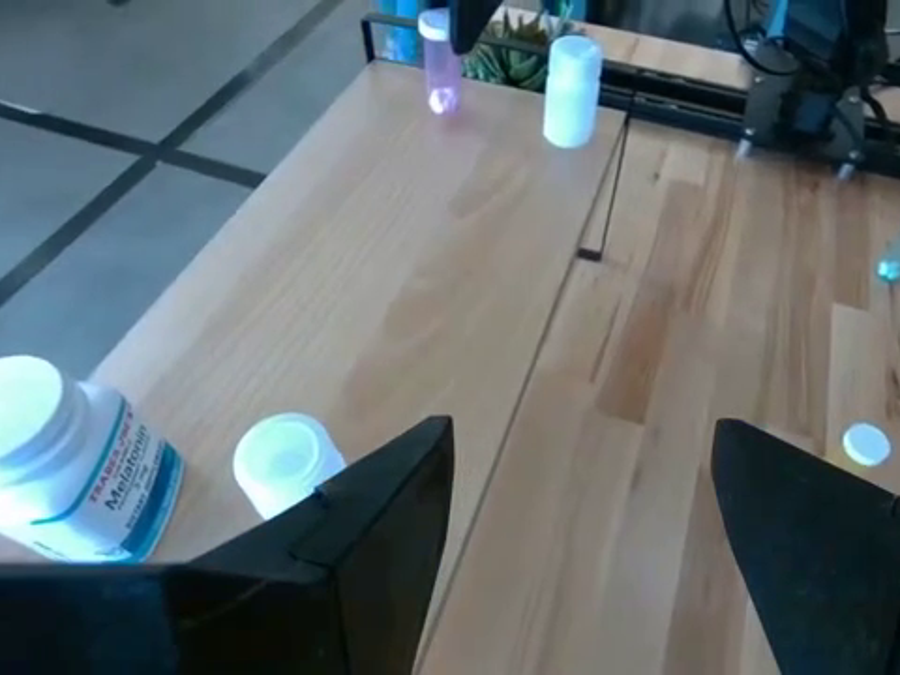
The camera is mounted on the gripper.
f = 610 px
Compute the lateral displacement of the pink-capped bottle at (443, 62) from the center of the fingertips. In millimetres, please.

72 millimetres to the left

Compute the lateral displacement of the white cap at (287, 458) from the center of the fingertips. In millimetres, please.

94 millimetres to the left

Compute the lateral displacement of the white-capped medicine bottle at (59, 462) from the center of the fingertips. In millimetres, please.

161 millimetres to the left

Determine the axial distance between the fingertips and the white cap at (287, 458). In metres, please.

~0.079 metres

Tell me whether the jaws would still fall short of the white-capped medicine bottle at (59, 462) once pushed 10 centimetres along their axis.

nope

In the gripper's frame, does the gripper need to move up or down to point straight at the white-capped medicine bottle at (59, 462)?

down

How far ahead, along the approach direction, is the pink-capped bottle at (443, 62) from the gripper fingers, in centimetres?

~32.2 centimetres

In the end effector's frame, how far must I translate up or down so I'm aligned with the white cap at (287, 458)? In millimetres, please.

49 millimetres down

